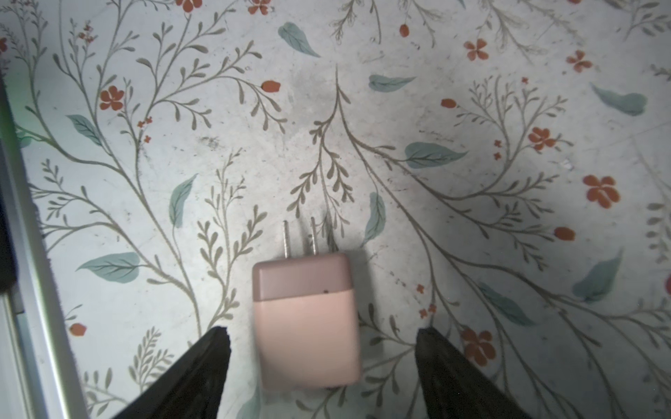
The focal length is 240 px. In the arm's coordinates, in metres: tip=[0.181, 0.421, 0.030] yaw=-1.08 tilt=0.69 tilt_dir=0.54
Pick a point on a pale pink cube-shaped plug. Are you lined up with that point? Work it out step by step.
Pale pink cube-shaped plug: at (307, 326)
Spot straight below the gripper: (329, 341)
Offset right in the image ≈ -0.009 m
Offset up in the image ≈ 0.006 m
Image right, in the arm's axes = (cos(yaw), sin(yaw)) = (cos(-1.08), sin(-1.08)) = (0.471, -0.882)
Image up, in the arm's axes = (-sin(yaw), cos(yaw)) = (0.882, 0.471)
Move = offset right × image right + offset up × image up = -0.009 × (0.471, -0.882) + 0.006 × (0.882, 0.471) = (0.001, 0.011) m
New position = tip + move = (0.181, 0.421) + (0.001, 0.011) = (0.182, 0.432) m
Distance to move = √(0.001² + 0.011²) = 0.011 m
Lined up (within 0.02 m)? 0.011 < 0.02, so yes
